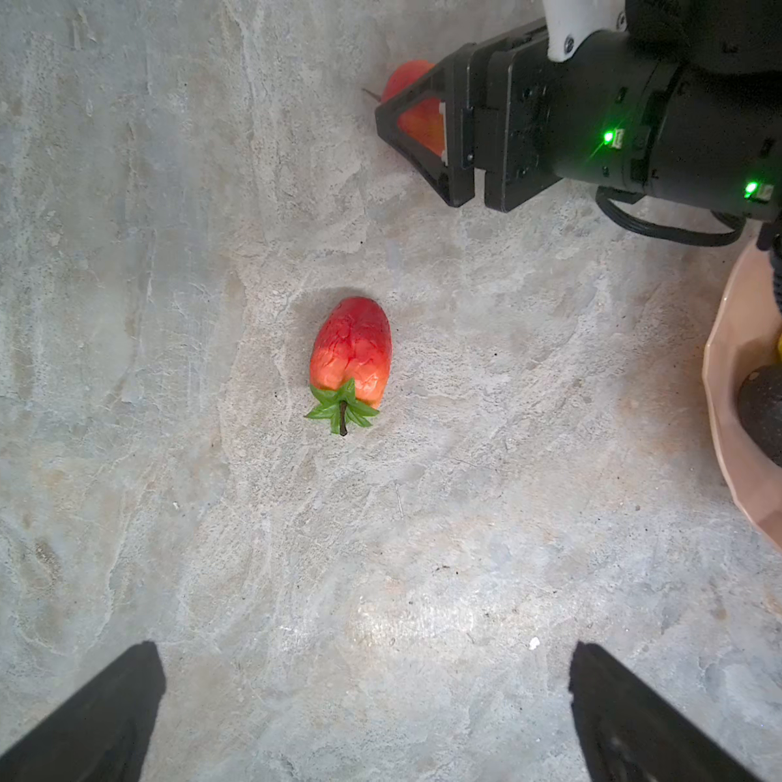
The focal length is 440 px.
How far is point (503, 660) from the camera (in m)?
0.310
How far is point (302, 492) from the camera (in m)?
0.303
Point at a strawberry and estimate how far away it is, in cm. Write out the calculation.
Pixel: (349, 365)
Edge pixels: (311, 356), (388, 375)
Size in pixels = √((388 − 311)² + (375 − 356)²) = 79 px
Physical size ≈ 4.8 cm
Depth = focal length × physical size / size in pixels = 440 × 4.8 / 79 = 26.7 cm
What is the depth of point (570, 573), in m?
0.311
